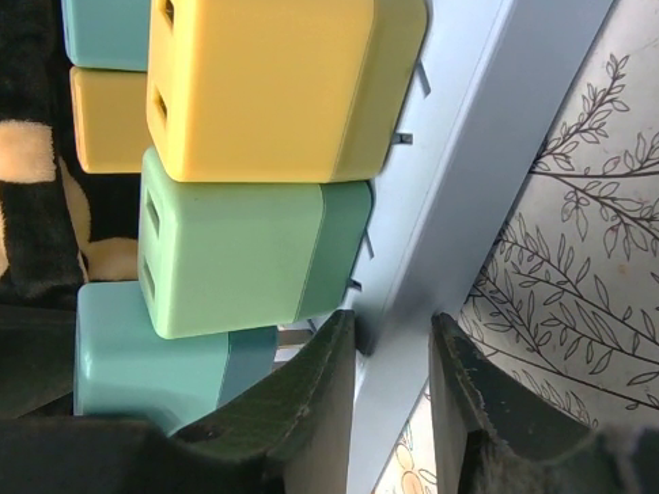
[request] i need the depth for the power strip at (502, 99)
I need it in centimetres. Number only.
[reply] 10.7
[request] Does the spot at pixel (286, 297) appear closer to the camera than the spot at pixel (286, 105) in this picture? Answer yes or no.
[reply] no
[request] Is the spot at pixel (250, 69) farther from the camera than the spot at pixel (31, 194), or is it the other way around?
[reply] spot at pixel (31, 194)
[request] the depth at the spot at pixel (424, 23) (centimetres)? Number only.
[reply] 10.9
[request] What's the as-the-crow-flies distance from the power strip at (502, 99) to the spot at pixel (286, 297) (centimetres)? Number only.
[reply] 6.6
